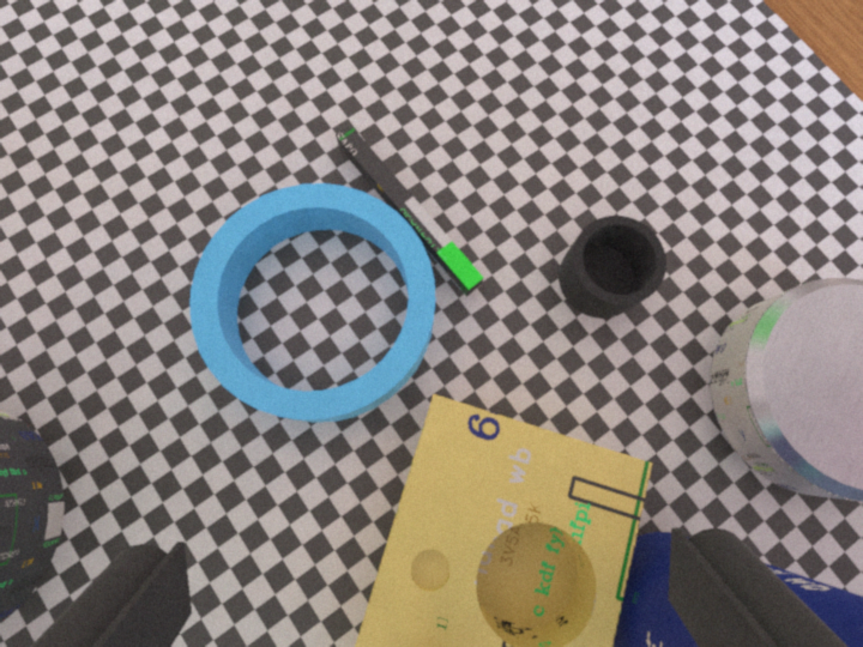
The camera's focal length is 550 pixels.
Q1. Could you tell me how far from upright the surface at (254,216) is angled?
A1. 90 deg

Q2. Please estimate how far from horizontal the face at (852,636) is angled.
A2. 90 deg

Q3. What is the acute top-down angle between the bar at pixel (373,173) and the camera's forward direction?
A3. 43 deg

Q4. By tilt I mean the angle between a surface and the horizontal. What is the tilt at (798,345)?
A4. 0 deg

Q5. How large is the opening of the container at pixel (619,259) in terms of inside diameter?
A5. 3.0 cm

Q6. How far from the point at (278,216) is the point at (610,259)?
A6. 14.6 cm

